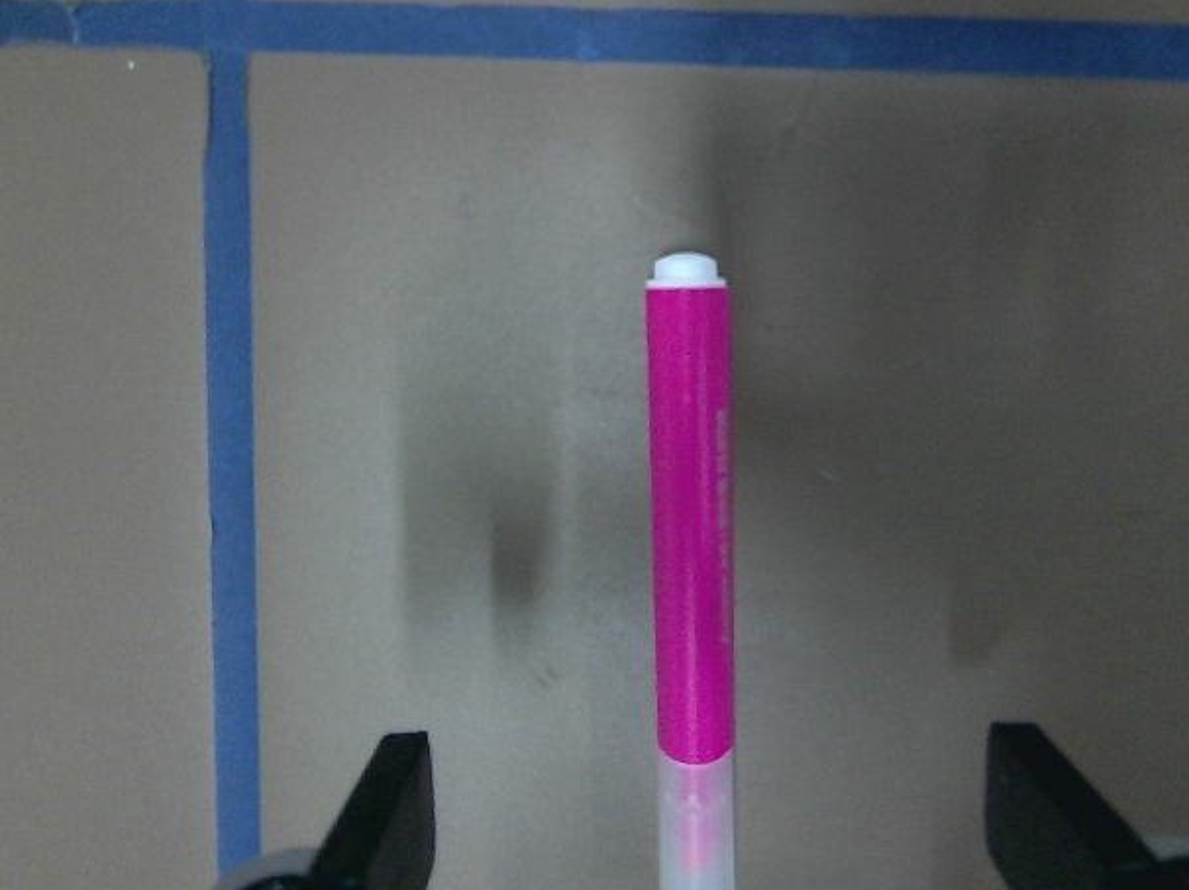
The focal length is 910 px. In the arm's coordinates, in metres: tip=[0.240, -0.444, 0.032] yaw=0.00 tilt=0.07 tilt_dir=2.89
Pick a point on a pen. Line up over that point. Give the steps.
Pen: pixel (687, 293)
Where the gripper would land: (703, 709)
Error right in the picture ≈ -0.002 m
Error up in the picture ≈ 0.081 m
Picture right, in the arm's axes = (cos(yaw), sin(yaw)) = (cos(0.00), sin(0.00)) = (1.000, 0.000)
Picture up, in the arm's axes = (-sin(yaw), cos(yaw)) = (0.000, 1.000)
Move = error right * picture right + error up * picture up = -0.002 * (1.000, 0.000) + 0.081 * (0.000, 1.000) = (-0.002, 0.081) m
New position = tip + move = (0.240, -0.444) + (-0.002, 0.081) = (0.238, -0.363) m
Distance to move = sqrt((-0.002)^2 + 0.081^2) = 0.081 m
Lined up before moving (within 0.02 m)? 0.081 >= 0.02, so no
